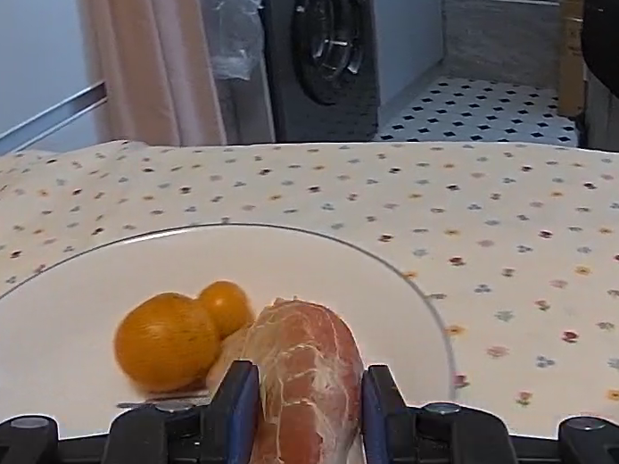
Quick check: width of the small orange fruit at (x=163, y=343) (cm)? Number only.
4.3
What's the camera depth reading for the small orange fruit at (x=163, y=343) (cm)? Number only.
25.3
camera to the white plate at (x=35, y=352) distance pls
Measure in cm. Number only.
27.5
